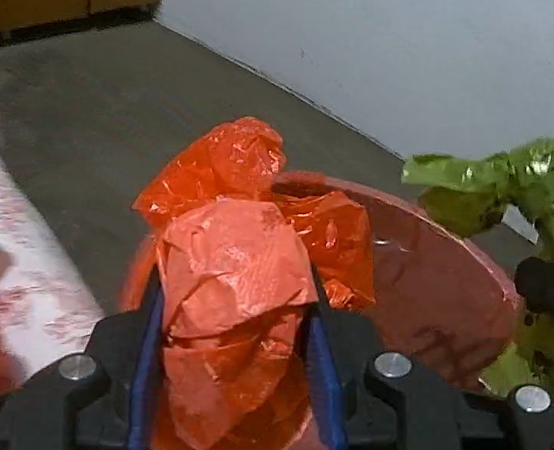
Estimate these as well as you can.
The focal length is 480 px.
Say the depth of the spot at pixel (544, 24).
around 101.1 centimetres
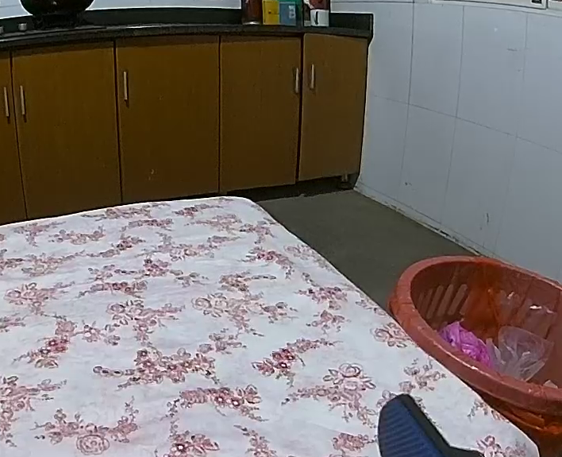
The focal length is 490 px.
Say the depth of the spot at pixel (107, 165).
around 172.0 centimetres
